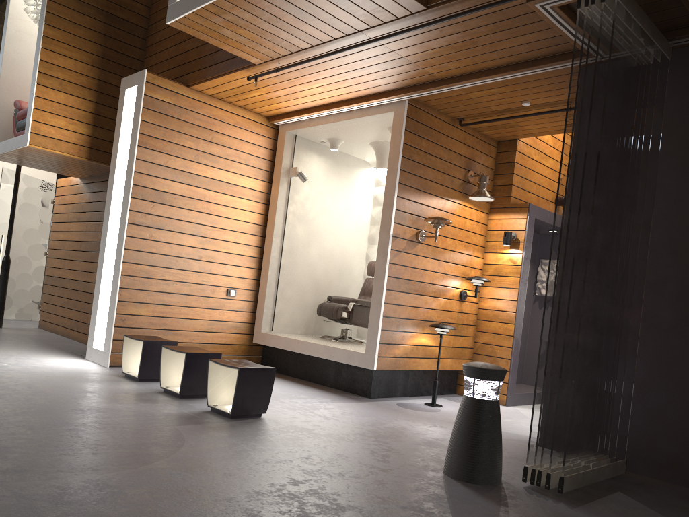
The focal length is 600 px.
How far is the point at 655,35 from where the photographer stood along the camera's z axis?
12.8ft

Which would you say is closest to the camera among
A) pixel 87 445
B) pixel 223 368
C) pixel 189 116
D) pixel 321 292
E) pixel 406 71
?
pixel 87 445

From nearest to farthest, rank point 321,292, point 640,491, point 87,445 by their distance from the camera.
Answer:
point 87,445 → point 640,491 → point 321,292

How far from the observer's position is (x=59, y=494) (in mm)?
2555

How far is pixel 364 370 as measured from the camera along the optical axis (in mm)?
6208

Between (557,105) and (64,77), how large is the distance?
531 cm

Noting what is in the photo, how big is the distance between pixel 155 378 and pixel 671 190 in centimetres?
457

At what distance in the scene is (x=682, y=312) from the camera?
162 inches

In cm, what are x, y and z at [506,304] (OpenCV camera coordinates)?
(186, 19, 683)

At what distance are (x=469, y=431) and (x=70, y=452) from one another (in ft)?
7.28

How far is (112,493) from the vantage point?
264 centimetres

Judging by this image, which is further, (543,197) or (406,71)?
(543,197)

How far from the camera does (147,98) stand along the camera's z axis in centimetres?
617

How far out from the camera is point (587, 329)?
348 centimetres

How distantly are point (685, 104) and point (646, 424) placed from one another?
2282 millimetres

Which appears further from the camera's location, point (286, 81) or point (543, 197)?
point (543, 197)

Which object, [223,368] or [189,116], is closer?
[223,368]

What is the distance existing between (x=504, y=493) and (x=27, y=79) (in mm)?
7722

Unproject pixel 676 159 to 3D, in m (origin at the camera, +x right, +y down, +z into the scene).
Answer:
(2.36, -0.91, 4.24)

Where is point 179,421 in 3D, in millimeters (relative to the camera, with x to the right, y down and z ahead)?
(-1144, 923, 4145)

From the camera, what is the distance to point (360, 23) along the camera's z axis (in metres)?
4.52

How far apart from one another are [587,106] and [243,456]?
2.91 meters

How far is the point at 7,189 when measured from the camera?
352 inches
